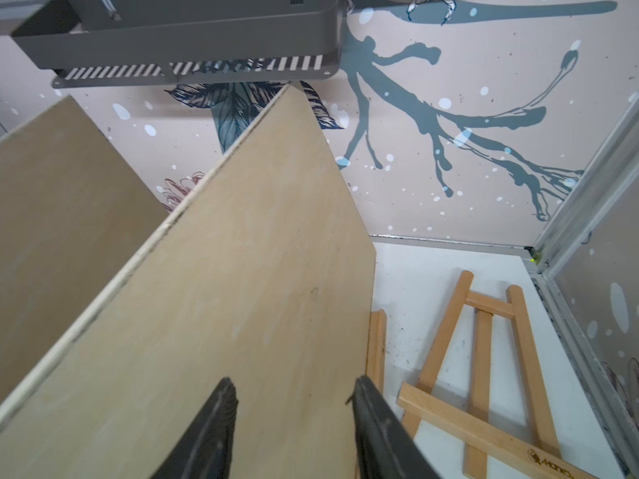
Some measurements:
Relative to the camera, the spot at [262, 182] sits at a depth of 8.8 inches.
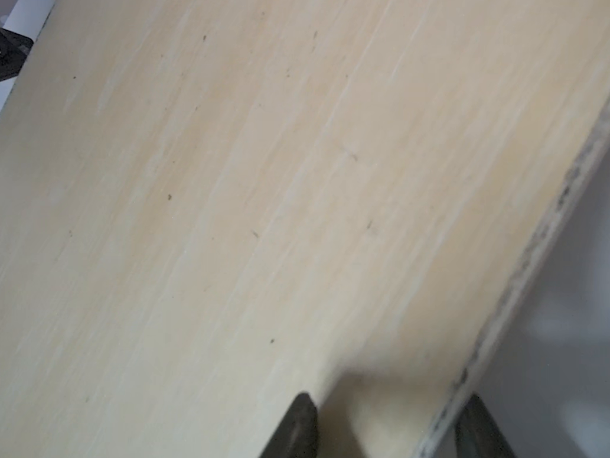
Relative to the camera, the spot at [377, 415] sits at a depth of 3.7 inches.
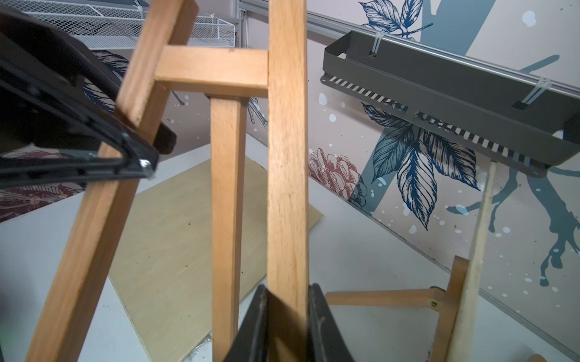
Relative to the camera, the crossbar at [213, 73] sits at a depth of 4.2 inches.
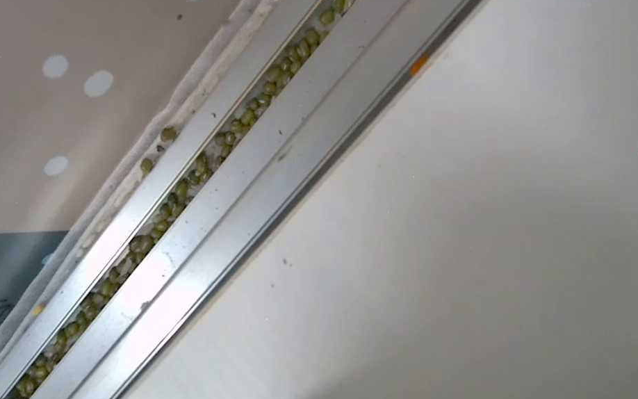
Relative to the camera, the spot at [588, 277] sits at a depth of 3.2 inches.
